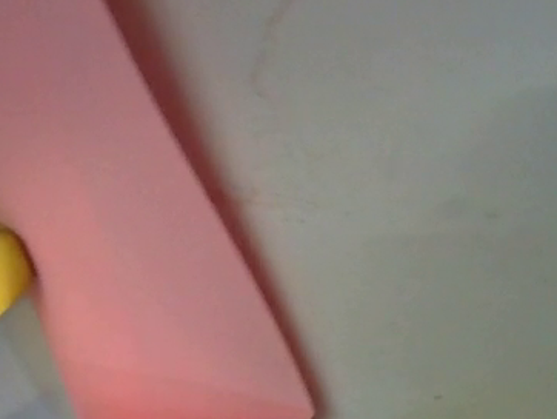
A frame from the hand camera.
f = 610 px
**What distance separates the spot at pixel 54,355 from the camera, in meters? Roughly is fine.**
~0.16 m

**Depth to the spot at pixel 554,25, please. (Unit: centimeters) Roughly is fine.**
~6 cm

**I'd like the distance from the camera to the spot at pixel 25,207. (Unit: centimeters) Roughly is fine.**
~14 cm

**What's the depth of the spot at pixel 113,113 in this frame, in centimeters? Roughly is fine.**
~10 cm

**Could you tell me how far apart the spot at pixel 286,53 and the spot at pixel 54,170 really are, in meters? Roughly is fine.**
~0.07 m

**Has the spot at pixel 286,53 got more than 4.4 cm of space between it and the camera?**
yes

